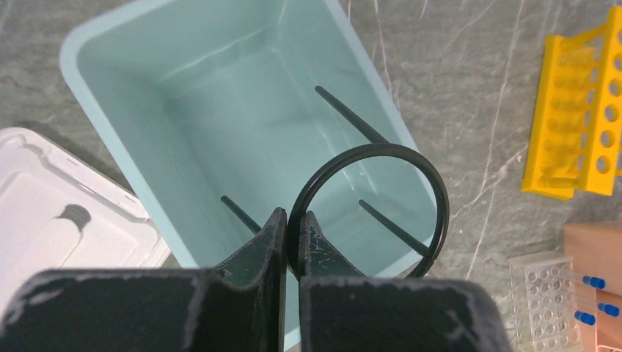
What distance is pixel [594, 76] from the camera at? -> 447 millimeters
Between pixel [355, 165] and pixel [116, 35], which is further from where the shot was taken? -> pixel [355, 165]
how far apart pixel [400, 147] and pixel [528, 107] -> 446 millimeters
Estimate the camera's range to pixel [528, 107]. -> 463 millimeters
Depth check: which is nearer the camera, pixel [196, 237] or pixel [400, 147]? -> pixel [400, 147]
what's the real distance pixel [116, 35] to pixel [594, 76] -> 592 millimeters
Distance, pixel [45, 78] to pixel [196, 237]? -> 270 millimeters
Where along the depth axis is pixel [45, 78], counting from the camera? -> 351 millimeters
